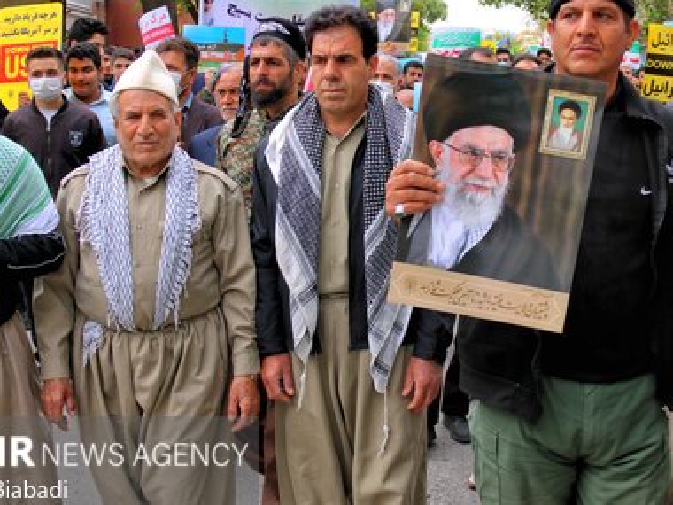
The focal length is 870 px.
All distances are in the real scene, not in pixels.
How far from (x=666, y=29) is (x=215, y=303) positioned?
20.6 feet

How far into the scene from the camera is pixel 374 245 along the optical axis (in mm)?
2971

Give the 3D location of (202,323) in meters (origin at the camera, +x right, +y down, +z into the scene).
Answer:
(-0.49, 0.26, 3.28)

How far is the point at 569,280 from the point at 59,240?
192cm

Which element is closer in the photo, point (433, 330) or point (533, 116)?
point (533, 116)

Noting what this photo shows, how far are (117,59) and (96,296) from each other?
5.66 m

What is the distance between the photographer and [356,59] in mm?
3055

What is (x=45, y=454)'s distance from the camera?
11.0ft

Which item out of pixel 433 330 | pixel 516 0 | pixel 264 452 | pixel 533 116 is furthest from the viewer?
pixel 516 0

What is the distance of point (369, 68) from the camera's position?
315cm

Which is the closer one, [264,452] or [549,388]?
[549,388]

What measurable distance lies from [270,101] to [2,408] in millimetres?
1766

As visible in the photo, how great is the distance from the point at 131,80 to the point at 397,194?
1394 mm

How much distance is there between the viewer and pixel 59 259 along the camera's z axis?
3243 mm

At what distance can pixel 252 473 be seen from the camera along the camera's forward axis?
463 centimetres

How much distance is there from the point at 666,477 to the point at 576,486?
0.26m

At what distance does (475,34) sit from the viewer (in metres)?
10.8

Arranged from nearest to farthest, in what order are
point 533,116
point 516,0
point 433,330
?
point 533,116, point 433,330, point 516,0

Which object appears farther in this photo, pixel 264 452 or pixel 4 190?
pixel 264 452

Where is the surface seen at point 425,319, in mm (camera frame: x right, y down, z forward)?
(314, 236, 3028)

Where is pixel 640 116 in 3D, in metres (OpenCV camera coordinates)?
(0.83, -0.37, 2.32)

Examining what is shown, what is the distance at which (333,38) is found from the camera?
3006mm

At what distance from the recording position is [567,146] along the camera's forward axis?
215cm
